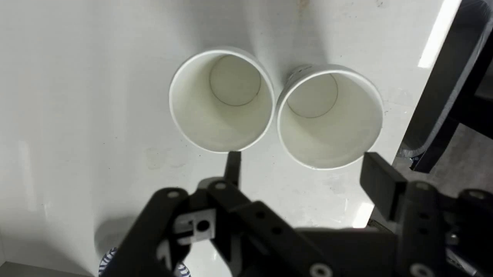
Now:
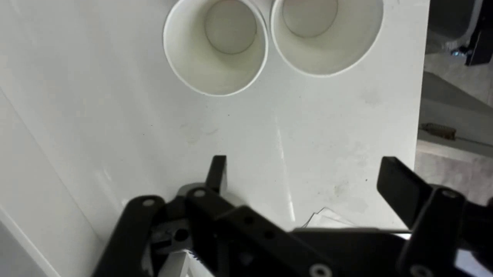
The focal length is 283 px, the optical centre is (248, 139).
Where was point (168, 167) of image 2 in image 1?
[117, 185]
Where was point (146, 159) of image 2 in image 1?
[96, 170]
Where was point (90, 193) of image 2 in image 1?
[15, 184]
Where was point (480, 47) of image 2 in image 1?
[425, 158]
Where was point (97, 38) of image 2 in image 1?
[97, 36]
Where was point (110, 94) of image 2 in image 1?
[86, 92]
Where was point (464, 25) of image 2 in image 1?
[421, 141]
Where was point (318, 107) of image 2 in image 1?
[287, 179]
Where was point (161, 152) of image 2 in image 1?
[115, 167]
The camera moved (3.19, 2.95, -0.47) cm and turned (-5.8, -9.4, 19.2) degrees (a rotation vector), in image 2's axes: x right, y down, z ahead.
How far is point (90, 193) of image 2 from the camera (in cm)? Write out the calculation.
Same point in image 1: (15, 184)
Lens distortion: small
Without the rotation = (15, 184) rotated by (5.8, 9.4, -19.2) degrees = (106, 210)
Shift in y = 210 - 193 = 17 px
Pixels from centre = 210 - 139 = 71 px
Depth = (focal length * move down - pixels from centre * move ahead) / shift = (283 * 2.95 - 71 * (-0.47)) / 17 = (834.85 - (-33.37)) / 17 = 868.22 / 17 = 51.1 cm
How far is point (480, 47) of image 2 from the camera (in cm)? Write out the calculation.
Same point in image 1: (425, 158)
Lens distortion: small
Without the rotation = (425, 158) rotated by (5.8, 9.4, -19.2) degrees = (490, 54)
Shift in x = 490 - 480 = 10 px
Pixels from centre = 490 - 248 = 242 px
Depth = (focal length * move right - pixels from centre * move ahead) / shift = (283 * 3.19 - 242 * (-0.47)) / 10 = (902.77 - (-113.74)) / 10 = 1016.51 / 10 = 101.7 cm
